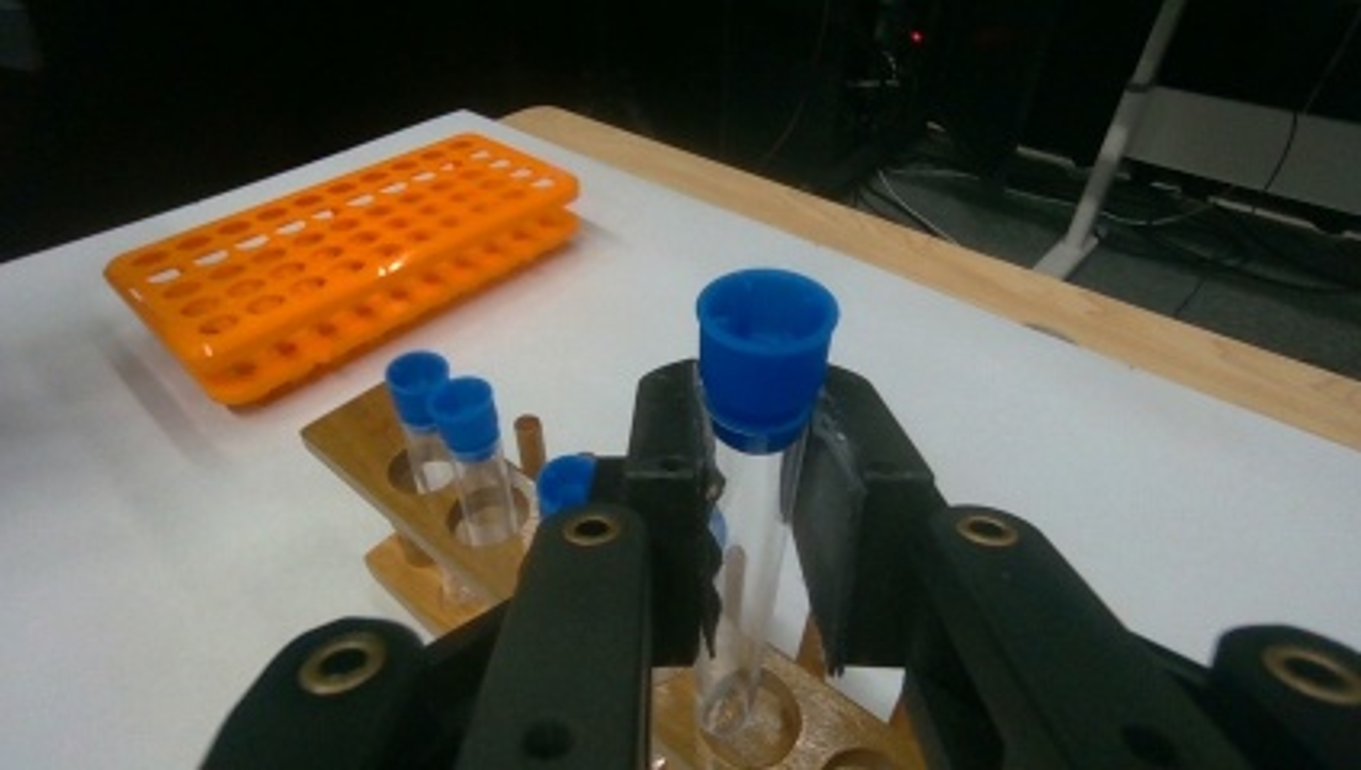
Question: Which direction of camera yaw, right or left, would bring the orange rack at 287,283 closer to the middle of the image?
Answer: Left

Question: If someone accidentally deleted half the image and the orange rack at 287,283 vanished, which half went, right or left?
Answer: Left

